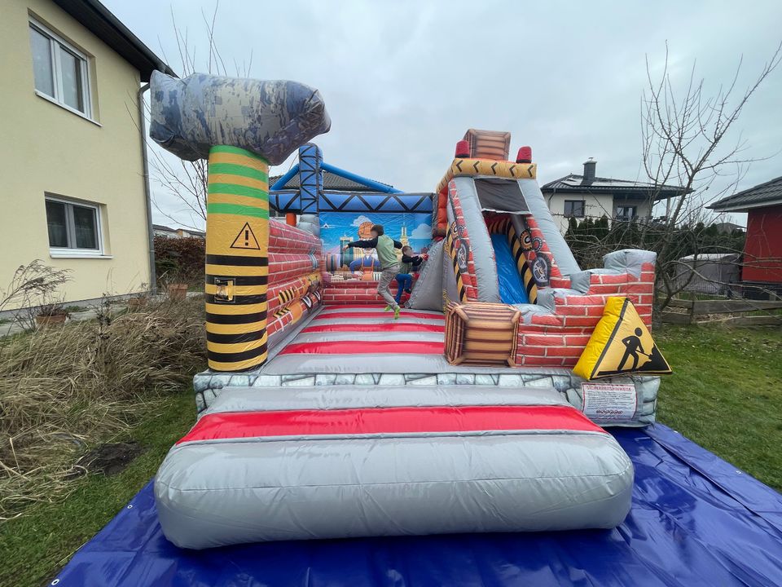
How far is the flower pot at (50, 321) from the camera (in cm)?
314.6
